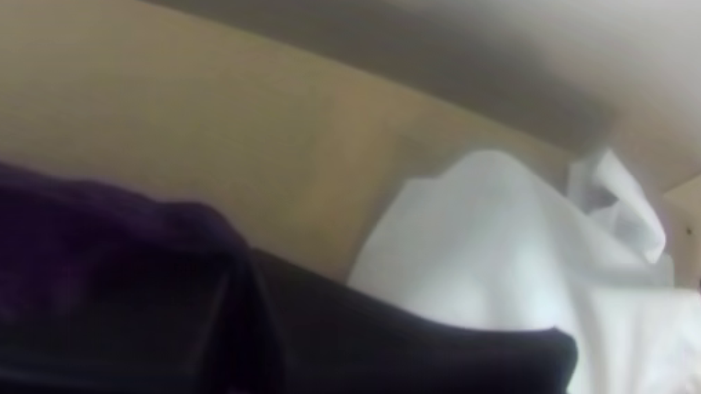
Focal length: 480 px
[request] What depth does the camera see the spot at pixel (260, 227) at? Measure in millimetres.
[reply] 239
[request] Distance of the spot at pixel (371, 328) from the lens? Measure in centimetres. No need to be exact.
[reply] 6
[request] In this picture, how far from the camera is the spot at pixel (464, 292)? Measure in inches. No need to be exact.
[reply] 8
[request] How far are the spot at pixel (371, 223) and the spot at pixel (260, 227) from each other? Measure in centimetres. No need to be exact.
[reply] 6
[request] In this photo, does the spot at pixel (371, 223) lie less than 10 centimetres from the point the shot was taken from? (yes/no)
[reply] No
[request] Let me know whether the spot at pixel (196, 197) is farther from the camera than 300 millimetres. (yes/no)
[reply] No
